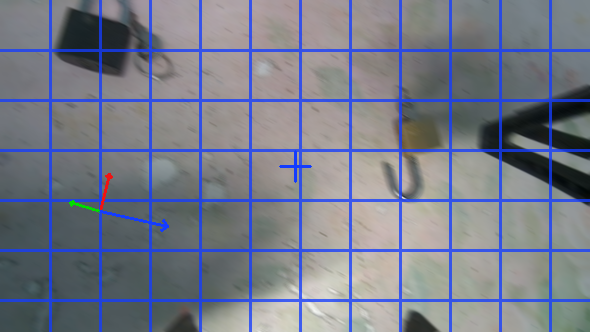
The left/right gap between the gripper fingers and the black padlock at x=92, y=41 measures 11.9cm left.
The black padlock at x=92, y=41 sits 14.5cm from the camera.
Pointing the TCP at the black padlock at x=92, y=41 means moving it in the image up.
